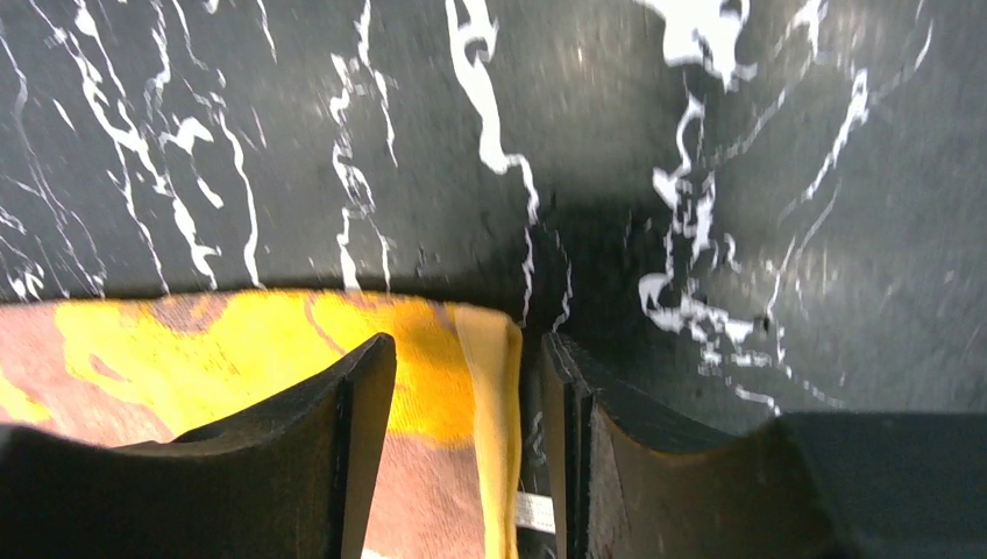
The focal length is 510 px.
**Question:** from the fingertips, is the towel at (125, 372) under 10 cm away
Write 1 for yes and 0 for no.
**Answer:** 0

